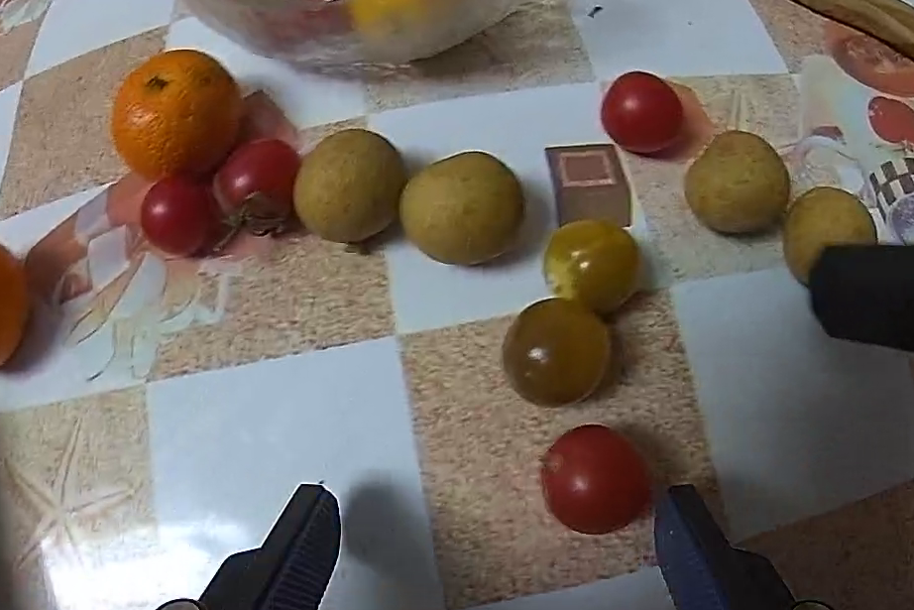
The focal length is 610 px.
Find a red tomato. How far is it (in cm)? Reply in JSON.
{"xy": [592, 471], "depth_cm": 11.5}
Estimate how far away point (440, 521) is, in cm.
12.8
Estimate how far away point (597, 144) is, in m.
0.16
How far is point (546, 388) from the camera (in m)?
0.12
